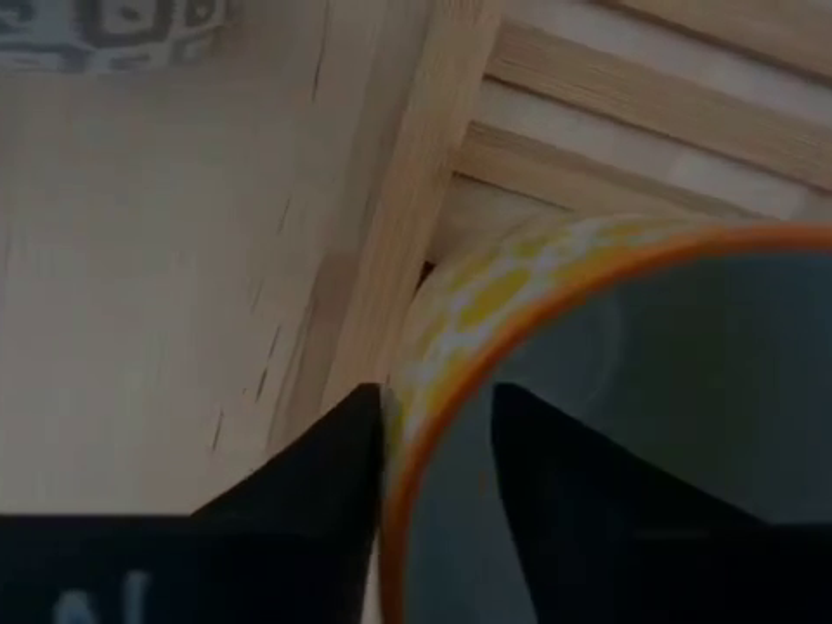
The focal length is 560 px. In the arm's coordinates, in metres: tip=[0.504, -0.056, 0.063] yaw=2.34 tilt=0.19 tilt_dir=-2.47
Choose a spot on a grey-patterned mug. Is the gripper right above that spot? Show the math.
Grey-patterned mug: at (51, 35)
Where the gripper would land: (425, 346)
Error right in the picture ~ -0.078 m
Error up in the picture ~ 0.074 m
Picture right, in the arm's axes = (cos(yaw), sin(yaw)) = (cos(2.34), sin(2.34)) = (-0.696, 0.718)
Picture up, in the arm's axes = (-sin(yaw), cos(yaw)) = (-0.718, -0.696)
Move = error right * picture right + error up * picture up = -0.078 * (-0.696, 0.718) + 0.074 * (-0.718, -0.696) = (0.001, -0.108) m
Goal = tip + move = (0.504, -0.056) + (0.001, -0.108) = (0.505, -0.164) m
Distance to move = sqrt(0.001**2 + (-0.108)**2) = 0.108 m
Lined up (within 0.02 m)? 0.108 >= 0.02, so no
